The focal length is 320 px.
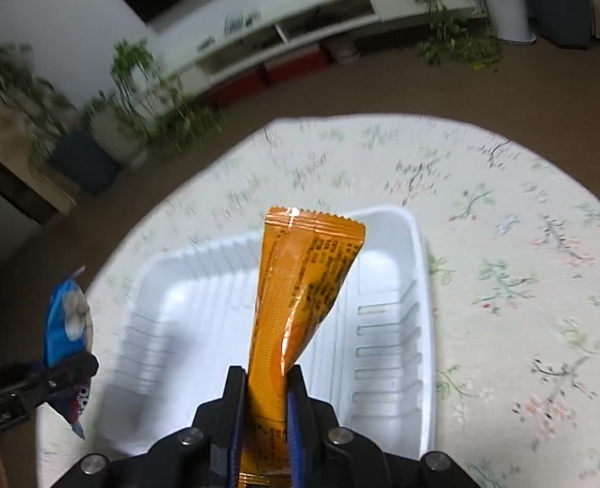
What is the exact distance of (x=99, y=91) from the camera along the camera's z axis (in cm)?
165.4

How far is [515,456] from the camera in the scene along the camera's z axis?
0.410ft

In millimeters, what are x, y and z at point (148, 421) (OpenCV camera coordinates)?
(-134, 157, 232)

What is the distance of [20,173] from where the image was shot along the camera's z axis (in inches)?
73.93

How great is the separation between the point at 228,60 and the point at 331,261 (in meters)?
1.904

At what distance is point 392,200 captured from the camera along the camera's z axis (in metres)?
0.277

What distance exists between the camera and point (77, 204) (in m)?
2.247

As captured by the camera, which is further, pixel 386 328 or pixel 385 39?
pixel 385 39

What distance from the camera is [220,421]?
78 mm

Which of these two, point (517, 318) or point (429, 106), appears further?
point (429, 106)

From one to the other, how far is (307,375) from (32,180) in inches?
114.97

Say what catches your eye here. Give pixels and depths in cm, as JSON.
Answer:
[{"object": "plants", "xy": [137, 104], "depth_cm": 166.3}, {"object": "orange snack pack", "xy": [299, 292], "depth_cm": 10.9}]

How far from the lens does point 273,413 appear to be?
0.319ft

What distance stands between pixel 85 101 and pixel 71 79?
0.205 meters

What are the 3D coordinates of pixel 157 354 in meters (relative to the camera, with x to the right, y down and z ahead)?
(-0.140, 0.106, 0.280)

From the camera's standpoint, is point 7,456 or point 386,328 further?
point 7,456

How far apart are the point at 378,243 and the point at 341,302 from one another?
54mm

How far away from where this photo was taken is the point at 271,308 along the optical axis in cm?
11.0
